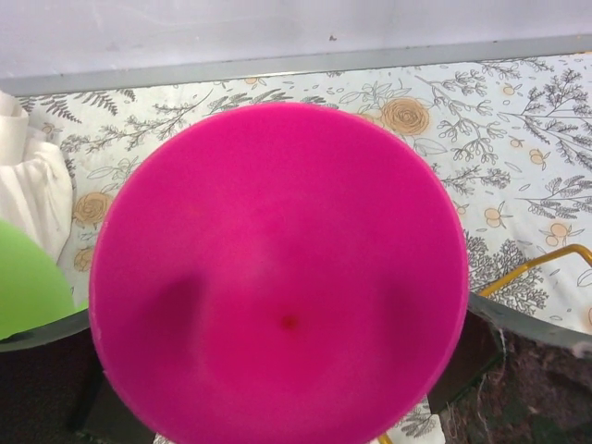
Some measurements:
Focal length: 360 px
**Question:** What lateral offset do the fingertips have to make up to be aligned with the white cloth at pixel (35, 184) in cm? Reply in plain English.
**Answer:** Roughly 18.3 cm to the left.

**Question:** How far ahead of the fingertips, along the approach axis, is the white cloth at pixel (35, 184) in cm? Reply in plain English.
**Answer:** 10.0 cm.

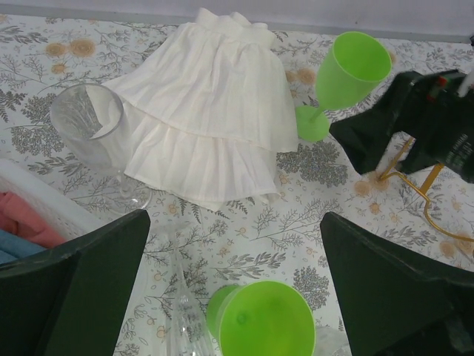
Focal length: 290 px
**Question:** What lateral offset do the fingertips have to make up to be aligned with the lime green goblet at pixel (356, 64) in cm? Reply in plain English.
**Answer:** Roughly 17.5 cm to the right.

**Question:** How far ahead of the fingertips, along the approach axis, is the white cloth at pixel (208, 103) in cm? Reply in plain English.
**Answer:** 28.8 cm.

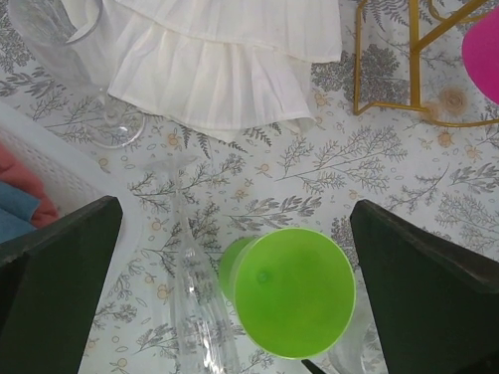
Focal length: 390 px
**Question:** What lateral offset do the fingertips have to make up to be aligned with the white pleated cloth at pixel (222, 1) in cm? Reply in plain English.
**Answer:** Roughly 1.6 cm to the left.

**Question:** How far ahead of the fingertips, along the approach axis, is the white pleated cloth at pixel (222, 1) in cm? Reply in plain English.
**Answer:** 32.0 cm.

